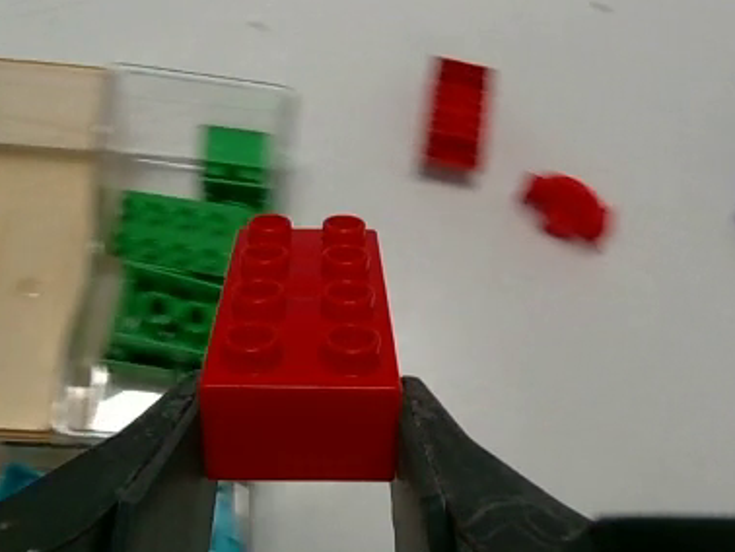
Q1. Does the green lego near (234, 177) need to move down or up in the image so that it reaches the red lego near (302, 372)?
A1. down

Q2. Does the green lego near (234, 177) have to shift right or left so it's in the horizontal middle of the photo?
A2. right

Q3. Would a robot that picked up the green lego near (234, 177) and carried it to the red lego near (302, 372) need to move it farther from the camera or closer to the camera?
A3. closer

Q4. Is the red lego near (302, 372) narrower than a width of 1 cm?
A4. no

